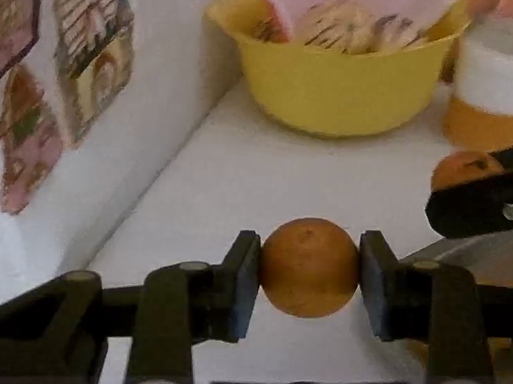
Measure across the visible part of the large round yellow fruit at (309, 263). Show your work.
Physical size ≈ 2.9 cm
Opposite edges: (309, 218), (309, 317)
Size in pixels = 317 - 218 = 99 px
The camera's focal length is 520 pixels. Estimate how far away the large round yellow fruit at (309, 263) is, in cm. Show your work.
Depth = focal length · physical size / size in pixels = 520 · 2.9 / 99 = 15.2 cm
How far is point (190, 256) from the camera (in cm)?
29.1
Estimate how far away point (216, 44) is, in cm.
44.0
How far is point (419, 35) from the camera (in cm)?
37.5
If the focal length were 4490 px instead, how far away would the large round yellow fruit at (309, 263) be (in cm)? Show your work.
Depth = focal length · physical size / size in pixels = 4490 · 2.9 / 99 = 131.5 cm
